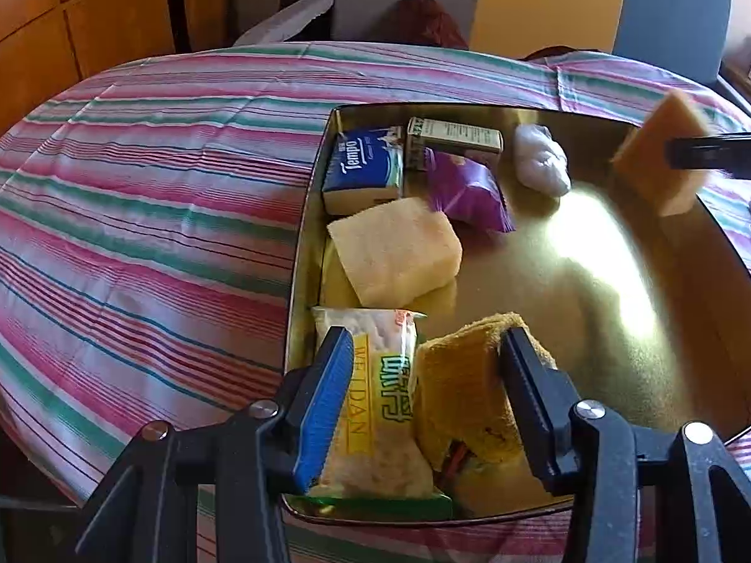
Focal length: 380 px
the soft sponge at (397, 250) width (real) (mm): 64
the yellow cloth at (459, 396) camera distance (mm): 124
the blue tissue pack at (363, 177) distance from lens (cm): 25.1
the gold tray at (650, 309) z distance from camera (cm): 23.2
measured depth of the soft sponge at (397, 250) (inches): 8.0
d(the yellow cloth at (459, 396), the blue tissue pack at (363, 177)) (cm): 16.7
